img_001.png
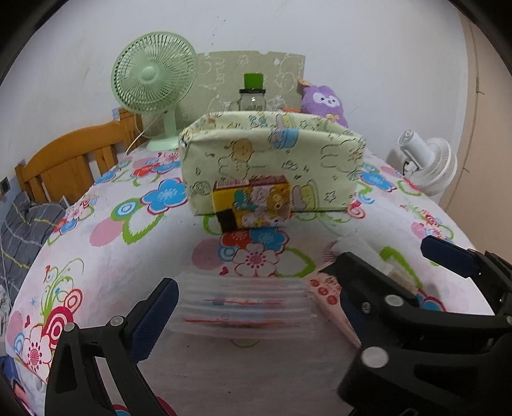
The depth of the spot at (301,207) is 8.8 inches.
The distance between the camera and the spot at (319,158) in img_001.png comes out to 7.3 inches.
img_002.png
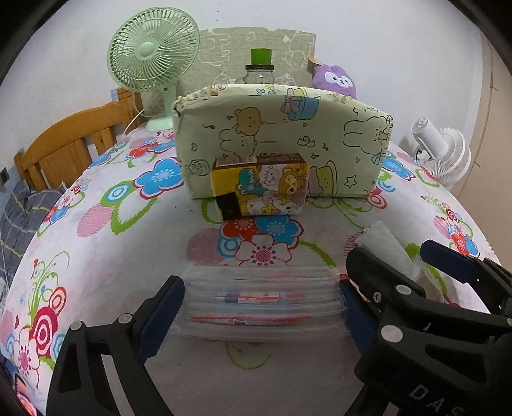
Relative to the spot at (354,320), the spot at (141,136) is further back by 11.9 inches.
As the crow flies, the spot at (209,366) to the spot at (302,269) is 3.1 inches.
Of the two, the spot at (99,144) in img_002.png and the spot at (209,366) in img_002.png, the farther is the spot at (99,144) in img_002.png.
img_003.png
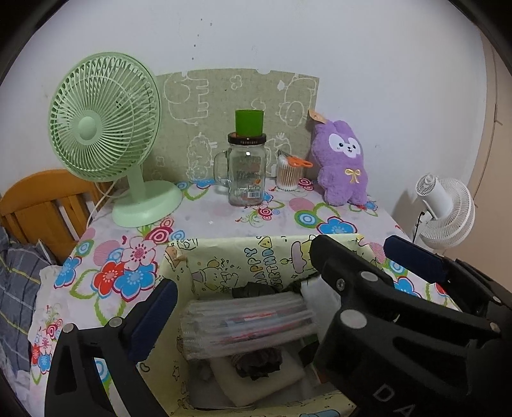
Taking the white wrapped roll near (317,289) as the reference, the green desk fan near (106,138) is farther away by 1.6 inches.
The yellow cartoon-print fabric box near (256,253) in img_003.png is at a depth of 7.1 inches.
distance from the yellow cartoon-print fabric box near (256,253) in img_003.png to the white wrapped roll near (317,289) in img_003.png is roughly 2.5 inches
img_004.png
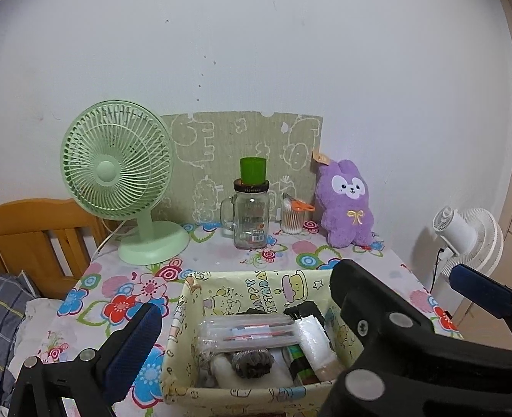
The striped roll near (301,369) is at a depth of 8.2 inches.
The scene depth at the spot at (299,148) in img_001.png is 7.0 inches.
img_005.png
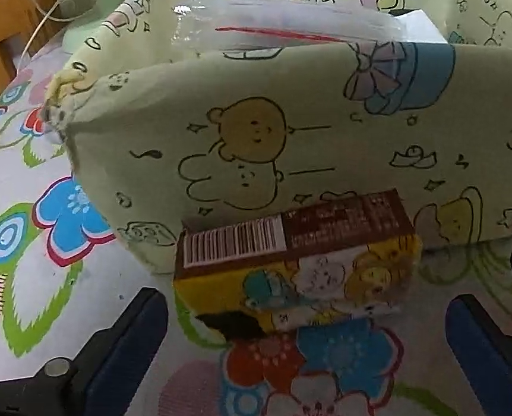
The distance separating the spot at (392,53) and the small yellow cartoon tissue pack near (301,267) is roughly 2.4 inches.
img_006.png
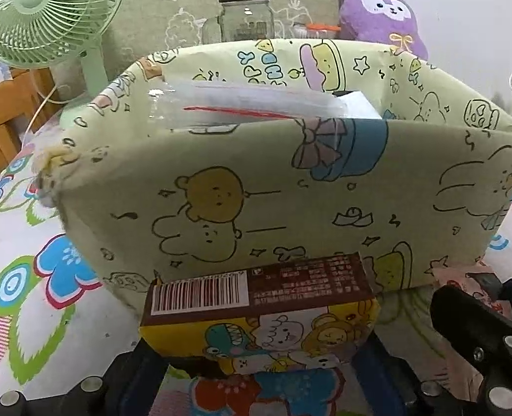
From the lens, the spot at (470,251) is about 4.9 inches away.
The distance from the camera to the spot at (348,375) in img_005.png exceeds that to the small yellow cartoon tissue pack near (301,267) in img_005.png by 0.9 inches.
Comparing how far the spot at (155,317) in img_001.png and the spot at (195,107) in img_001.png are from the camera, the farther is the spot at (195,107) in img_001.png.
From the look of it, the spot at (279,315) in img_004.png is 9.4 inches from the camera.
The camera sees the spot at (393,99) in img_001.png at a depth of 21.7 inches.
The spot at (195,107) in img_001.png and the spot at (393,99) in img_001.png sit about 30.7 inches from each other.
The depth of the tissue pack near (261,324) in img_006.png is 3.2 inches.
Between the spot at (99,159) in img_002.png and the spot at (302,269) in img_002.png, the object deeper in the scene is the spot at (99,159) in img_002.png.
